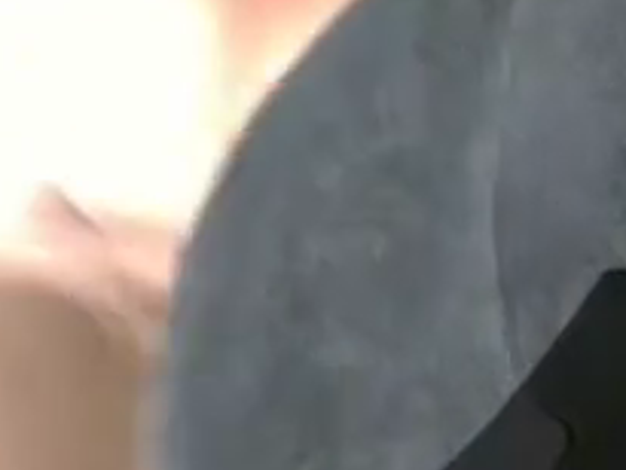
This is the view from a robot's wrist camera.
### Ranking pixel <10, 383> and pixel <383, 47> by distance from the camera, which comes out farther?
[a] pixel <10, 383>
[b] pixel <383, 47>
a

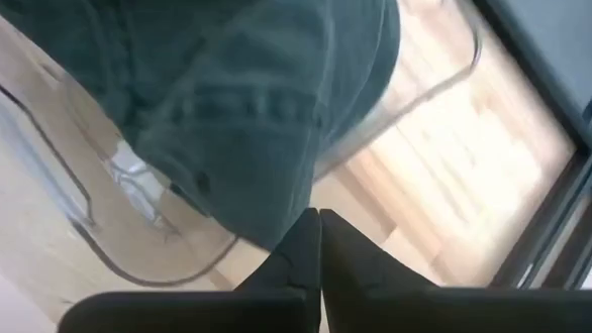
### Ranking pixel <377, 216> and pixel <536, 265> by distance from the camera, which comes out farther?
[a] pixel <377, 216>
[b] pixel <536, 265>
b

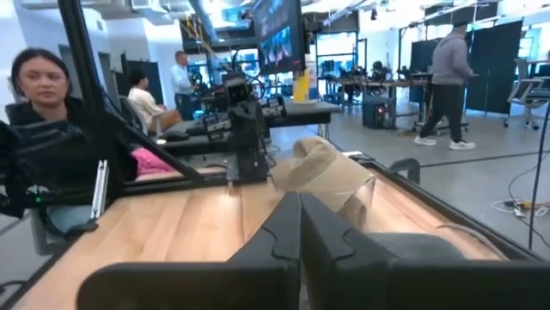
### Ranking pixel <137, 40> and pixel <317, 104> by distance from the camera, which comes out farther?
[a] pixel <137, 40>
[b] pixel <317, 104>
a

